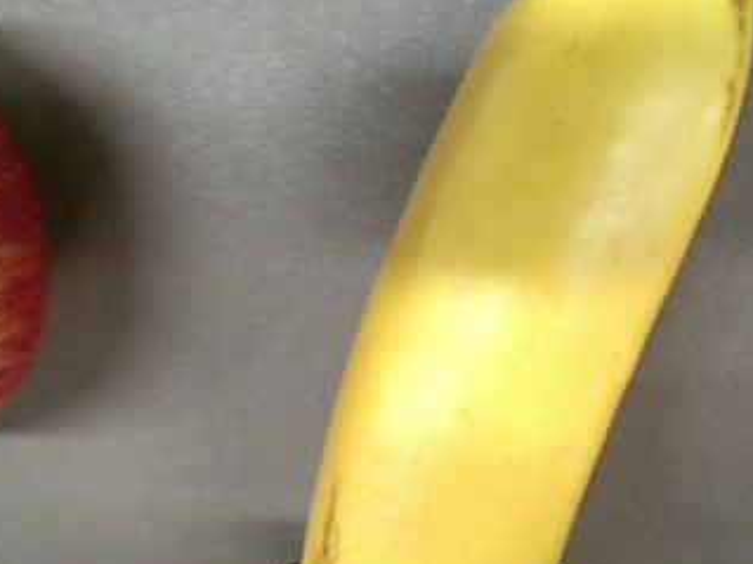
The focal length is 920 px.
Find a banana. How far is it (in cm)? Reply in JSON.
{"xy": [572, 166], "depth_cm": 11.2}
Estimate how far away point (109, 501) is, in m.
0.171
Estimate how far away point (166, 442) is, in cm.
16.7
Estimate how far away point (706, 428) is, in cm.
15.9
